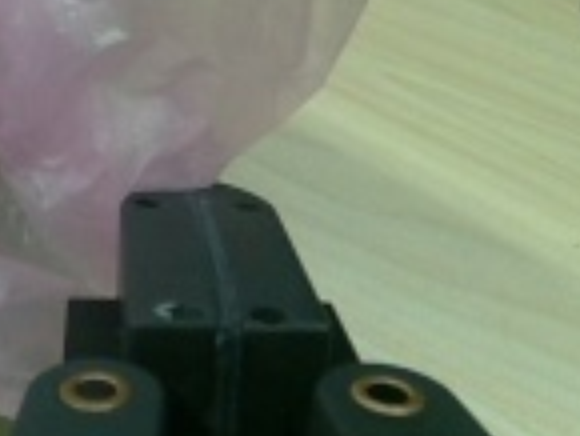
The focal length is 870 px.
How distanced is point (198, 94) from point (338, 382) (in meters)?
0.07

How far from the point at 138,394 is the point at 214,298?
1.7 cm

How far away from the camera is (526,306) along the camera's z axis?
0.31 metres

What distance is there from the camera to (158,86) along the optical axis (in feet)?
0.40

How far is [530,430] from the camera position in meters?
0.28

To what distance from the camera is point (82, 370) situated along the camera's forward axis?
2.79 inches

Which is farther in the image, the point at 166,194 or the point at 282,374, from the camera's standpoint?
the point at 166,194

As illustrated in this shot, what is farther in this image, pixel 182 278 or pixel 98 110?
pixel 98 110

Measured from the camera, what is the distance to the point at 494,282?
313mm

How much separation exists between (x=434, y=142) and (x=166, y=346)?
28.7 centimetres

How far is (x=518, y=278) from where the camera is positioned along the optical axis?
313 millimetres

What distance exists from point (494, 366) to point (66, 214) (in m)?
0.20

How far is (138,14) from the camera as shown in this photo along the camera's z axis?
115 mm

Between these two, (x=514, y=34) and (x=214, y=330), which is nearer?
(x=214, y=330)

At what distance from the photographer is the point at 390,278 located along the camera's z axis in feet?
1.03

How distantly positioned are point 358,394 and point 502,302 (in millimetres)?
244

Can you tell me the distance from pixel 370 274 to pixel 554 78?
122mm

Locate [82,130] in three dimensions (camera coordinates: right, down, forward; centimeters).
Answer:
(-2.9, -1.2, 12.0)

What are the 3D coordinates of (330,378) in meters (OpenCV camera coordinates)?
(0.003, 0.013, 0.075)

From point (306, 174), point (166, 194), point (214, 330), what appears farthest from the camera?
point (306, 174)

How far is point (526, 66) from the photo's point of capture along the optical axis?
37.9cm

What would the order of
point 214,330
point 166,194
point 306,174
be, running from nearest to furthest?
point 214,330, point 166,194, point 306,174

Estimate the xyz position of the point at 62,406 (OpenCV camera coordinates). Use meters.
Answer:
(-0.018, 0.015, 0.066)
